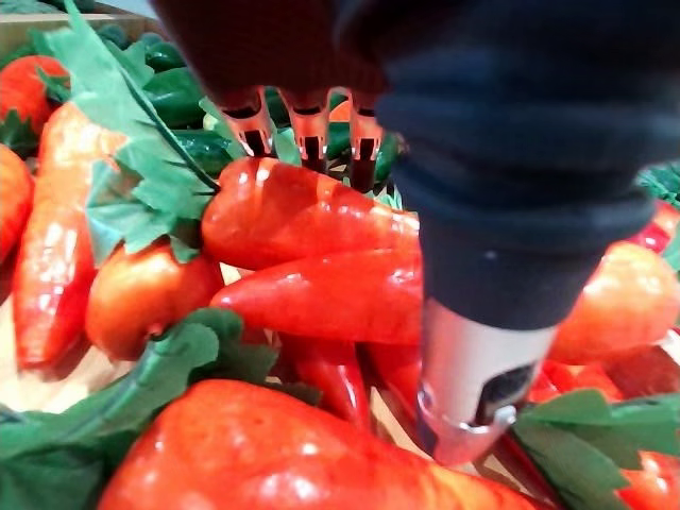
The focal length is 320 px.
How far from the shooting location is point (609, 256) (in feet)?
0.37

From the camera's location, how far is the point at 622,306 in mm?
104

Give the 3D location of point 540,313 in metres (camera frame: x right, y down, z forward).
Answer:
(0.039, 0.010, 0.066)

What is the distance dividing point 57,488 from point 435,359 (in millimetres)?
100

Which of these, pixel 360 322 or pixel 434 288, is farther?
pixel 360 322

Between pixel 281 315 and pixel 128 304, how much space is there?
0.173ft

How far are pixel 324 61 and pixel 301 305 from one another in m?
0.07

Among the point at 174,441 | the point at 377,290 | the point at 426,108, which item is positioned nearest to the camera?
the point at 426,108

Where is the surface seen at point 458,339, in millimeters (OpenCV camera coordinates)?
(25, 17, 74)

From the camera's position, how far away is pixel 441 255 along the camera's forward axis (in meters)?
0.07

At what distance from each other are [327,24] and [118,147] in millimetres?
96

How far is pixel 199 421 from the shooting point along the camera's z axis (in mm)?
81

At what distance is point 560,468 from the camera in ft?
0.36

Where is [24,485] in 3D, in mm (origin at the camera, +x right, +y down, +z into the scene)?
(-76, 52, 74)

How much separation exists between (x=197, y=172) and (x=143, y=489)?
4.31 inches

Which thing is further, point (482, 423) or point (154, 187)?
point (154, 187)

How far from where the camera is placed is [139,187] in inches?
4.71

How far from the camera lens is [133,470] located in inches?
3.07

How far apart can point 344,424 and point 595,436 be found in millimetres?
78

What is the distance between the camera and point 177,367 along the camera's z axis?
9.5cm

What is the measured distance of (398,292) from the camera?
0.11m

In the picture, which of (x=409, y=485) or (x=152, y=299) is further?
(x=152, y=299)

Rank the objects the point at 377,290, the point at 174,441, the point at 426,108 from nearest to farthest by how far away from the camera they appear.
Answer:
the point at 426,108, the point at 174,441, the point at 377,290
